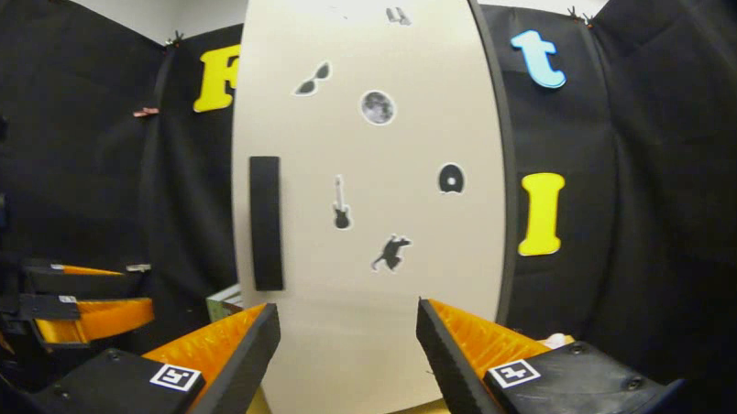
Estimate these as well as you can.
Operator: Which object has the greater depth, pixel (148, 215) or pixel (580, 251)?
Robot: pixel (148, 215)
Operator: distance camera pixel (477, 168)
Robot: 36.9 cm
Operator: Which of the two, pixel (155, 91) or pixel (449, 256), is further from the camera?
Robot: pixel (155, 91)
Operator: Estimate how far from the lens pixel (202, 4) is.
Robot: 101.4 cm
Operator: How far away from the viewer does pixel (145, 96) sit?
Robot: 90.0 cm
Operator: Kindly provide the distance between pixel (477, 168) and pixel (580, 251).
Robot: 77.8 cm
